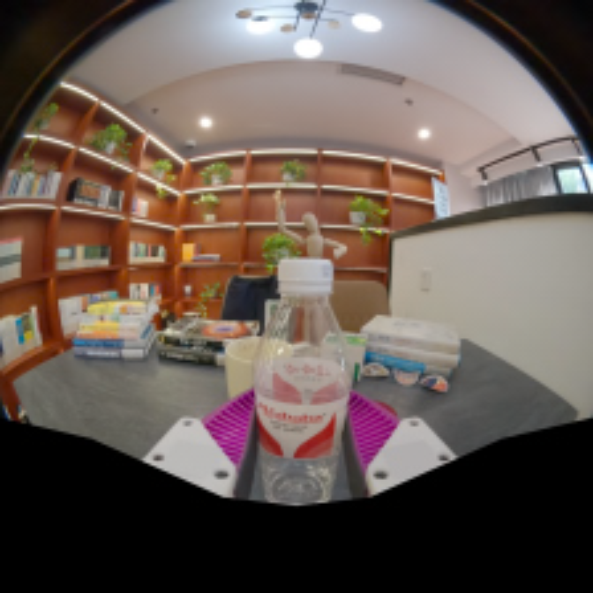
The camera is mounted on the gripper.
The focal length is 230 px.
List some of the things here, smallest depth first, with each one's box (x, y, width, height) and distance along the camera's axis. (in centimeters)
1. beige cup: [225, 336, 66, 64], 25.1 cm
2. book: [360, 315, 101, 40], 44.9 cm
3. wooden mannequin figure: [275, 191, 72, 68], 48.0 cm
4. brown chair: [331, 281, 58, 53], 112.4 cm
5. green potted plant: [151, 159, 21, 21], 180.4 cm
6. green potted plant: [201, 161, 32, 24], 220.0 cm
7. green potted plant: [281, 159, 26, 24], 221.3 cm
8. green potted plant: [349, 196, 40, 48], 222.8 cm
9. green potted plant: [193, 193, 27, 29], 230.5 cm
10. green potted plant: [262, 233, 40, 40], 231.4 cm
11. wooden bookshelf: [0, 85, 445, 320], 232.5 cm
12. green potted plant: [196, 283, 26, 35], 241.0 cm

